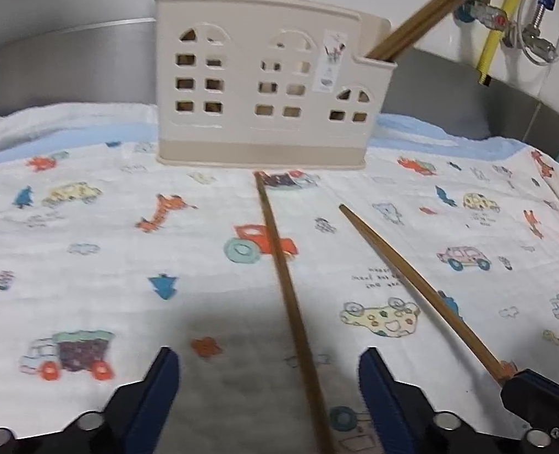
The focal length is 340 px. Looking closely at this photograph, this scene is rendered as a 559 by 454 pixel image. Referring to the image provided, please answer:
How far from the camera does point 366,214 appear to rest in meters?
0.260

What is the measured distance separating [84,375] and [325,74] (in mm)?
253

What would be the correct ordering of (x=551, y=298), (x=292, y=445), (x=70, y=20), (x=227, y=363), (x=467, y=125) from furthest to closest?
(x=467, y=125)
(x=70, y=20)
(x=551, y=298)
(x=227, y=363)
(x=292, y=445)

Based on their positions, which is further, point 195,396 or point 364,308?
point 364,308

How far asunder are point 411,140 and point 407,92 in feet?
0.244

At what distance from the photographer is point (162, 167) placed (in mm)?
269

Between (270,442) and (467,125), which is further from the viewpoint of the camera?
(467,125)

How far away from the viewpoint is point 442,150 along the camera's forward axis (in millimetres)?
402

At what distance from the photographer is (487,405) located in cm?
14.6

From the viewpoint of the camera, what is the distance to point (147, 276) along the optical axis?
18.3 cm

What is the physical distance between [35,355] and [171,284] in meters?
0.087

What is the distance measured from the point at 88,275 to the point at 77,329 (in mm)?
37

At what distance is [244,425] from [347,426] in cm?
4.8

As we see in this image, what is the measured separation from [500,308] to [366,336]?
119 millimetres

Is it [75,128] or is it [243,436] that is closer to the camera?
[243,436]

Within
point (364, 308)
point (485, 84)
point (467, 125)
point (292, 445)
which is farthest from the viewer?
point (467, 125)

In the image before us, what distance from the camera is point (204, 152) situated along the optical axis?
0.273 meters

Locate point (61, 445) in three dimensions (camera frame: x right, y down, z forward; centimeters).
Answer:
(-5.1, 4.9, 5.4)

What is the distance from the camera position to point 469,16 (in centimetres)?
35.4

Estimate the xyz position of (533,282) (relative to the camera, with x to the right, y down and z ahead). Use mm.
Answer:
(227, 42, 236)

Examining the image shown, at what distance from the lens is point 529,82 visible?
0.463 meters

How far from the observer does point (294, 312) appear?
0.588ft

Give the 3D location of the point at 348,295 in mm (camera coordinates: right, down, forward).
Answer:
(41, 40, 195)
